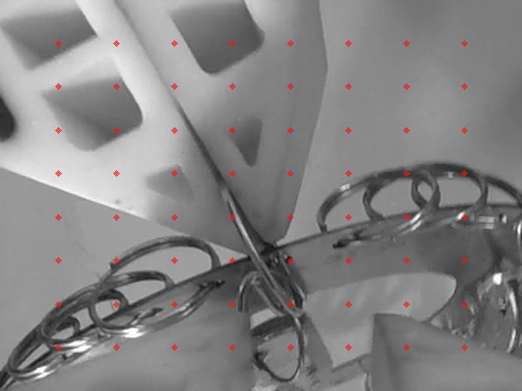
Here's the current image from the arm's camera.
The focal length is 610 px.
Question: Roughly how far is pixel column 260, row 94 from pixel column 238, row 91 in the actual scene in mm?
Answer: The actual distance between pixel column 260, row 94 and pixel column 238, row 91 is close to 3 millimeters.

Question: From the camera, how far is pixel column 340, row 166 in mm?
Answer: From the viewpoint of this photo, pixel column 340, row 166 is 275 millimeters away.

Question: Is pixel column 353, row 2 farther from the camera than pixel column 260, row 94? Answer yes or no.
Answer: yes

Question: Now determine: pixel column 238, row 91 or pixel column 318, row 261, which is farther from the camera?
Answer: Between pixel column 238, row 91 and pixel column 318, row 261, the more distant from the lens is pixel column 318, row 261.

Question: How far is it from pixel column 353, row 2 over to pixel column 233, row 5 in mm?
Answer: The vector from pixel column 353, row 2 to pixel column 233, row 5 has a length of 262 millimeters.

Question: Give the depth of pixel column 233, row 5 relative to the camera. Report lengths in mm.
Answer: The camera sees pixel column 233, row 5 at a depth of 83 millimeters.

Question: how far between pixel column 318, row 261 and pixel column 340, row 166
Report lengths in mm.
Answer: The segment joining pixel column 318, row 261 and pixel column 340, row 166 has a length of 172 millimeters.

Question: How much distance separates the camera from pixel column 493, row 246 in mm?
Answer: The camera sees pixel column 493, row 246 at a depth of 119 millimeters.

